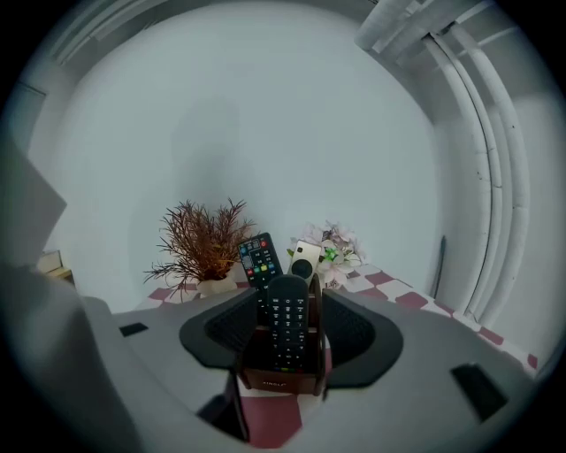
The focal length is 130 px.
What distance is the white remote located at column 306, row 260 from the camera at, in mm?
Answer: Approximately 218 mm.
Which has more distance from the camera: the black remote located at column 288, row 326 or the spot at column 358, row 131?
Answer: That's the spot at column 358, row 131.
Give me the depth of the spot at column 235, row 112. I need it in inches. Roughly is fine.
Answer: I'd estimate 14 in.
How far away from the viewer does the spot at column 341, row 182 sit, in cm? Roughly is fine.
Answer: I'd say 42 cm.
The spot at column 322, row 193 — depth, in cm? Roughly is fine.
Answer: Approximately 42 cm.
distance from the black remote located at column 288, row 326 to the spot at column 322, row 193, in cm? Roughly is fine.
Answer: I get 38 cm.
